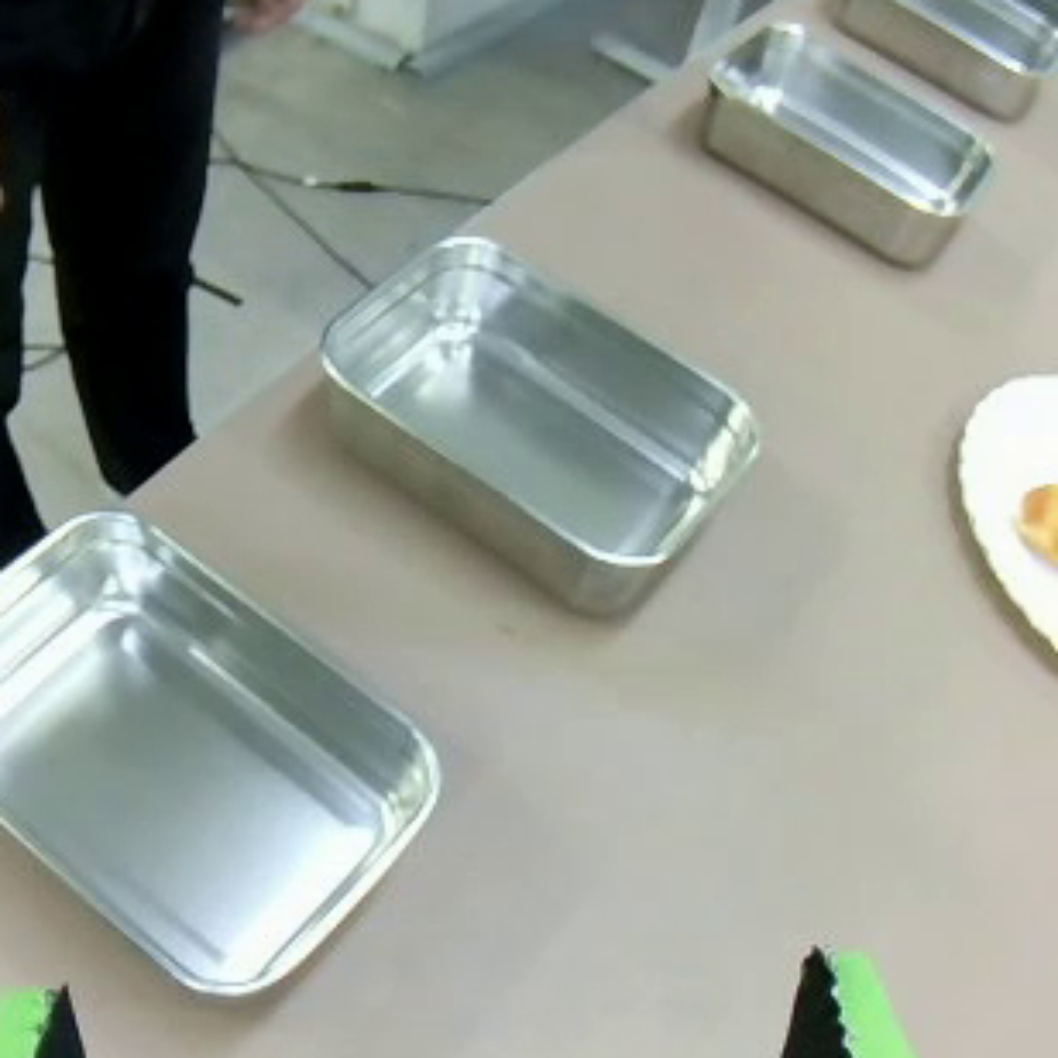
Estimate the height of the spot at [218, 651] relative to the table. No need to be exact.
2 cm

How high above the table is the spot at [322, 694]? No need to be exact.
4 cm

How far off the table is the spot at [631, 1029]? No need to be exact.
0 cm

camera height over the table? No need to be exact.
46 cm

